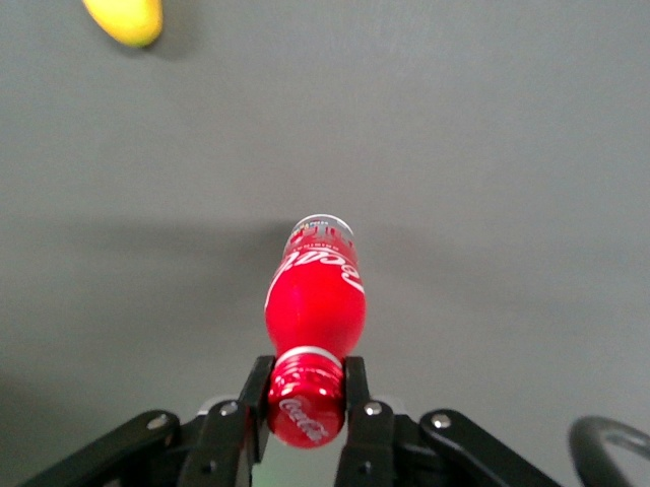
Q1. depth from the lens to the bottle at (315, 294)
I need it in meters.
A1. 0.161 m

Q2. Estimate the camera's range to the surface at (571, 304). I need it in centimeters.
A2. 44.4 cm

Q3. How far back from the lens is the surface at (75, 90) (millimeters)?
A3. 336 mm

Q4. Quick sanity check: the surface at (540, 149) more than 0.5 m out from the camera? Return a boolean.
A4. false

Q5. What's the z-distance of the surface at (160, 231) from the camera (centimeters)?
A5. 37.9 cm

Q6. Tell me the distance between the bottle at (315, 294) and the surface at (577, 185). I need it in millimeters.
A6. 364 mm

